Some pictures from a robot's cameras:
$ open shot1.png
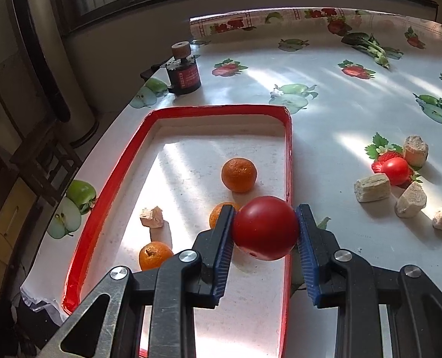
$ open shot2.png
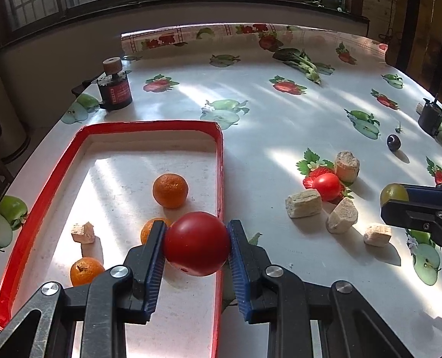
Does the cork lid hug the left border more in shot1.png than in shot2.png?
no
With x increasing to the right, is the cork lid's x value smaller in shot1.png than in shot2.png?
no
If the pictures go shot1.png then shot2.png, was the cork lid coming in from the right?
yes
